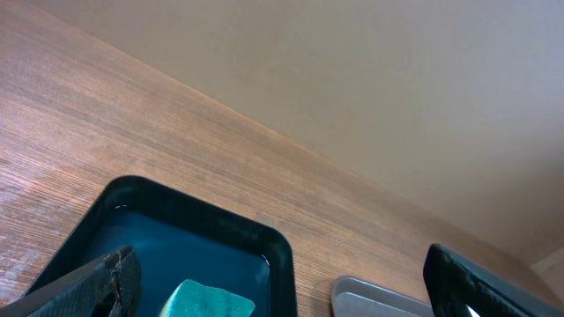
[INFO] estimated depth of the sponge: 0.22 meters
[INFO] sideways alignment to the sponge: 0.06 meters left
[INFO] the sponge vertical displacement from gripper boresight, wrist camera: 0.12 meters down
